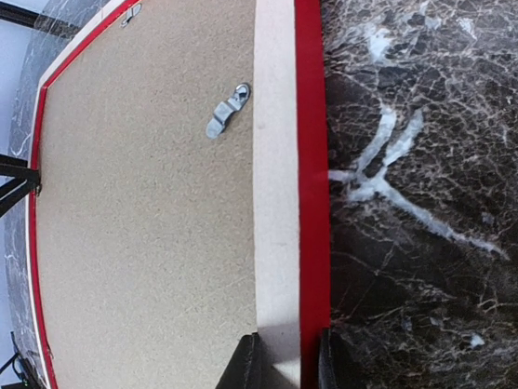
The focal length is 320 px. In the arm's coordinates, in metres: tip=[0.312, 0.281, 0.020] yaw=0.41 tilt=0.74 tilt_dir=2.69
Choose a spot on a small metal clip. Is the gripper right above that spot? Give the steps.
Small metal clip: at (133, 10)
Where the gripper would land: (290, 347)
Error right in the image ≈ -0.120 m
Error up in the image ≈ 0.175 m
Image right, in the arm's axes = (cos(yaw), sin(yaw)) = (cos(0.41), sin(0.41)) = (0.917, 0.399)
Image up, in the arm's axes = (-sin(yaw), cos(yaw)) = (-0.399, 0.917)
Move = error right · image right + error up · image up = -0.120 · (0.917, 0.399) + 0.175 · (-0.399, 0.917) = (-0.180, 0.113) m
Goal = tip + move = (0.312, 0.281) + (-0.180, 0.113) = (0.132, 0.394) m
Length of the move = √((-0.180)² + 0.113²) = 0.213 m
Lined up (within 0.02 m)? 0.213 ≥ 0.02, so no
